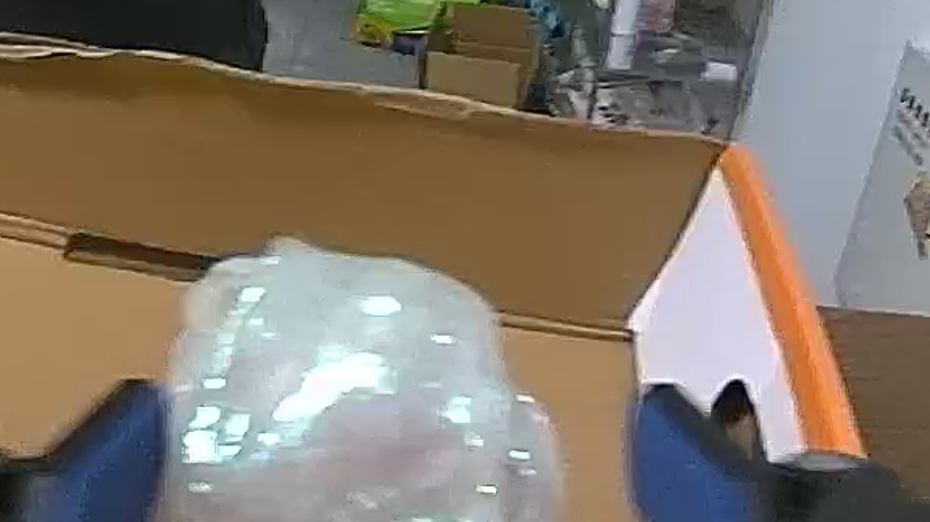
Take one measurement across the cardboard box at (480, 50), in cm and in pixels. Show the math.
Physical span ≈ 20.0 cm
Opposite edges: (426, 39), (537, 63)
Apparent span = √((537 − 426)² + (63 − 39)²) = 114 px
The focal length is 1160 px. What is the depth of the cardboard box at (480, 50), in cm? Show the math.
Distance = focal length × physical span / apparent span = 1160 × 20.0 / 114 = 203.5 cm
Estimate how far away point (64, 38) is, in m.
1.008
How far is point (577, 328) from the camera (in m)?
0.338
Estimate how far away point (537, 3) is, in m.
2.313
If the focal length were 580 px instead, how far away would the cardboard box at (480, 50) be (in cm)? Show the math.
Distance = focal length × physical span / apparent span = 580 × 20.0 / 114 = 101.8 cm
